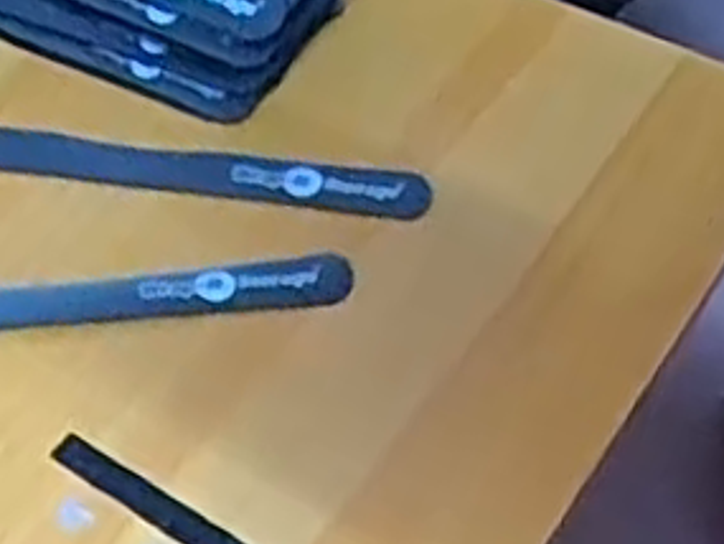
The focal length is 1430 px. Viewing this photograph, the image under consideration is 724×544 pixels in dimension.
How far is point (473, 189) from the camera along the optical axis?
1.612 feet

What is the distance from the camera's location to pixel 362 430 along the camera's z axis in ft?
1.41

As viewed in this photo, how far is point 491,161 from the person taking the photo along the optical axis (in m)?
0.50

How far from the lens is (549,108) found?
1.719 ft

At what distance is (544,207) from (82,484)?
0.18 m

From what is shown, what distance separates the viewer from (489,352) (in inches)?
17.68

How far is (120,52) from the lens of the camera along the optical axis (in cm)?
50.8

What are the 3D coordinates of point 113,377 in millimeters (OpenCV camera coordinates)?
(-76, 32, 430)

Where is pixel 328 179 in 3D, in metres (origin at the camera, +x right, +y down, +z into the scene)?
(-0.011, -0.031, 0.483)

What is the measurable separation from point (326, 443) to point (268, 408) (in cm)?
2.2

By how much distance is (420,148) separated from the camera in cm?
51.3

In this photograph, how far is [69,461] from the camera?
1.355ft

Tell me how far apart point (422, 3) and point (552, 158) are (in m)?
0.09

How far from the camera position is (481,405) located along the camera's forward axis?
1.431 feet

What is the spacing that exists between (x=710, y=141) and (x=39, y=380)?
0.25m

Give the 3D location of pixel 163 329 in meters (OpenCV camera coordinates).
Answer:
(-0.062, 0.018, 0.445)

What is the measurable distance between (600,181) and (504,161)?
33mm

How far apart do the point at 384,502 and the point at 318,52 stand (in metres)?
0.20
